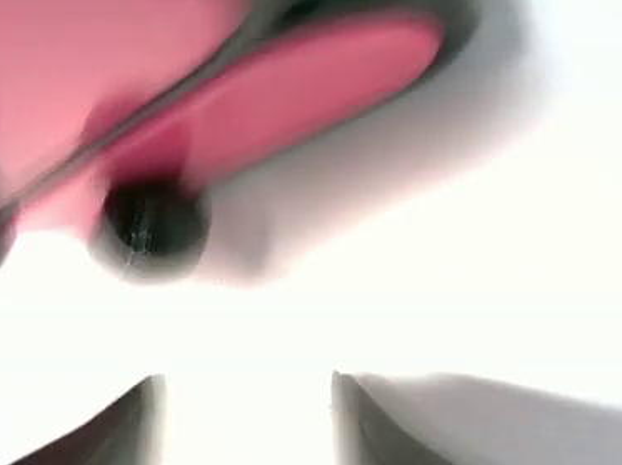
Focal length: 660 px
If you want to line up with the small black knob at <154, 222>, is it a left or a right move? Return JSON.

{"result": "left"}

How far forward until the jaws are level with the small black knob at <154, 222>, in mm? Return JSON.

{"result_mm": 39}

